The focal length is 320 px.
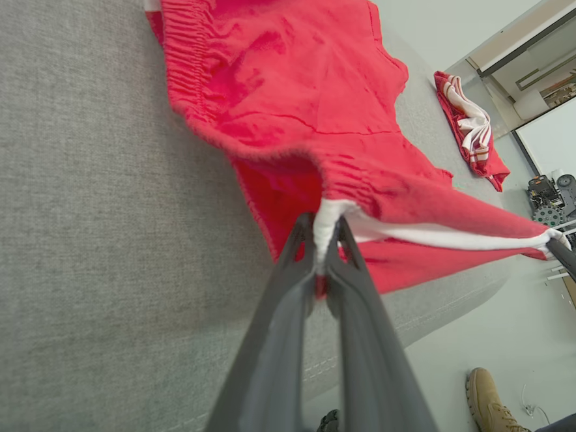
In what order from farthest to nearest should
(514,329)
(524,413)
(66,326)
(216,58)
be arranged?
1. (514,329)
2. (524,413)
3. (216,58)
4. (66,326)

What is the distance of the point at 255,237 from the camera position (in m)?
0.174

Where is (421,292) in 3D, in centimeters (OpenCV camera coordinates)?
(12.0, 6.9, 27.8)

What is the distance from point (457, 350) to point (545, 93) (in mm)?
4103

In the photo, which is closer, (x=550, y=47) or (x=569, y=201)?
(x=569, y=201)

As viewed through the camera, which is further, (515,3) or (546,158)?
(546,158)

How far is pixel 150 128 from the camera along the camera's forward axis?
0.503 ft

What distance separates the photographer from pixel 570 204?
2.243m

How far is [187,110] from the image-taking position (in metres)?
0.154

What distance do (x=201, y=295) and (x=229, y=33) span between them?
0.523 ft

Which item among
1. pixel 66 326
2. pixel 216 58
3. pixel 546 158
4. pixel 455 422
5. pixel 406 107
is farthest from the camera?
pixel 546 158

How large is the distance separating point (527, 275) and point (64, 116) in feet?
7.088

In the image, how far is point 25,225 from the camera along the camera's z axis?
11.6 centimetres

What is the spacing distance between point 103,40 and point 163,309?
129 mm

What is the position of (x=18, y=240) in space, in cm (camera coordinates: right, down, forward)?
(-9.3, 0.9, 11.3)

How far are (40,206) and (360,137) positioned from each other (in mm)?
215

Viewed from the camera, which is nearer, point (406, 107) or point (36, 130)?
point (36, 130)

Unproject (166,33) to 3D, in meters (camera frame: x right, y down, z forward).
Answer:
(-0.063, -0.095, 0.164)

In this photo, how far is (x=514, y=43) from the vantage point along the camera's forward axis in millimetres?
3160

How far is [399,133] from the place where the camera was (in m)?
0.307

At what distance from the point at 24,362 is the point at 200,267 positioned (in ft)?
0.225

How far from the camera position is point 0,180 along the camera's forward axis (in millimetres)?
114

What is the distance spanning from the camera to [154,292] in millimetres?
138
